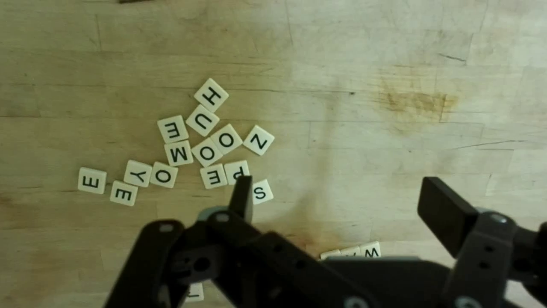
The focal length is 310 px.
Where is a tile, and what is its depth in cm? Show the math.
Position in the image: (92, 178)
Opposite edges: (89, 192), (94, 169)
Size in the image = sqrt((94 - 89)^2 + (192 - 169)^2) = 24 px
Real size ≈ 1.9 cm
Depth = focal length * real size / size in the image = 310 * 1.9 / 24 = 24.5 cm
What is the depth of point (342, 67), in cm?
23.6
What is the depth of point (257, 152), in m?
0.249
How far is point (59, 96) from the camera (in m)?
0.225
